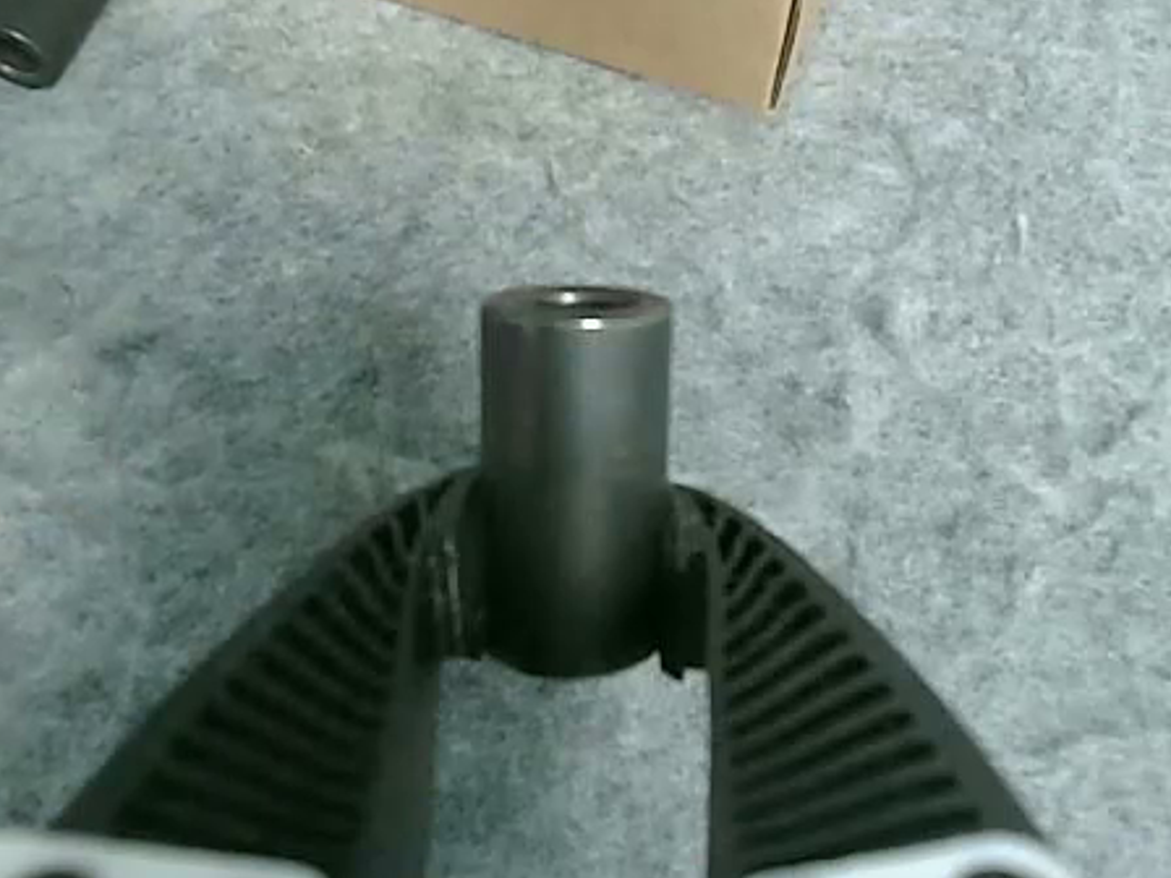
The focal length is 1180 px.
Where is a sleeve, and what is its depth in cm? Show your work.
Pixel: (578, 414)
Edges: (487, 480), (667, 483)
Size in pixels = sqrt((667 - 487)^2 + (483 - 480)^2) = 180 px
Physical size: about 1.8 cm
Depth = focal length * physical size / size in pixels = 1180 * 1.8 / 180 = 11.8 cm
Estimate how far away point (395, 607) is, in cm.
10.1
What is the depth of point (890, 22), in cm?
25.6
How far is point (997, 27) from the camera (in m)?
0.256
